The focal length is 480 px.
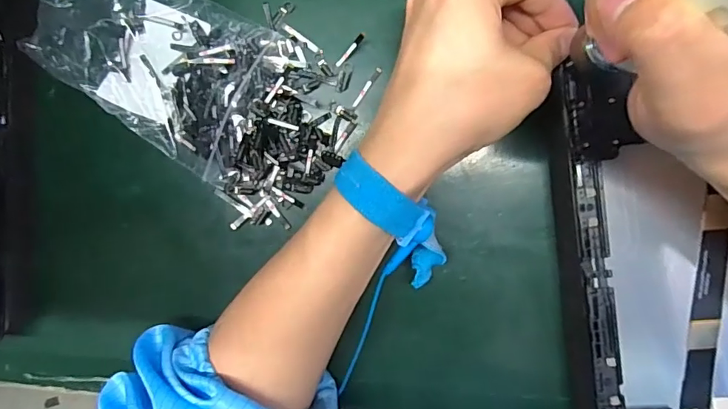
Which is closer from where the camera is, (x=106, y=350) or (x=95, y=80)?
(x=95, y=80)

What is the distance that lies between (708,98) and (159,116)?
25.9 centimetres

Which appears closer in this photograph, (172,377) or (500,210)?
(172,377)

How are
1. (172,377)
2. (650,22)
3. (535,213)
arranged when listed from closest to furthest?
(650,22) → (172,377) → (535,213)

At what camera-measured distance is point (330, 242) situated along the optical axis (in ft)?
0.741

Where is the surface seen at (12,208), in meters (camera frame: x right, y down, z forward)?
(-0.220, 0.003, 0.282)

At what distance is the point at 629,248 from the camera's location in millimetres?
287

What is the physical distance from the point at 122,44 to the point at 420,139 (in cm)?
19.9

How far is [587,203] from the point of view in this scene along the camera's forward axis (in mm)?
271

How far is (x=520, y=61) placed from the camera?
21.7 cm

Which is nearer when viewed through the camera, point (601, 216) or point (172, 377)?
point (172, 377)

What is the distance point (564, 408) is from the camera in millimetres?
310

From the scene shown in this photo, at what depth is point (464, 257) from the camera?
299mm

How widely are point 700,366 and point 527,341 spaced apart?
0.269 feet

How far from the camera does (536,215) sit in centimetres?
29.9

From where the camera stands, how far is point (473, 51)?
0.213 m

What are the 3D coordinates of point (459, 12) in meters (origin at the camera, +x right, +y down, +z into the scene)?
(0.041, -0.085, 0.215)

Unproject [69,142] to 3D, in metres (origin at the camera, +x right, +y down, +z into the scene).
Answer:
(-0.194, -0.041, 0.297)

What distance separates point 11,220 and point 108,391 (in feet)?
0.417

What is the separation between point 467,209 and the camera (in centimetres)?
29.5

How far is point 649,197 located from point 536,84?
0.357ft

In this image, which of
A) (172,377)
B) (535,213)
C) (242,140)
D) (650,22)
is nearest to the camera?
(650,22)

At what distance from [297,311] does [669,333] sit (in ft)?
0.652
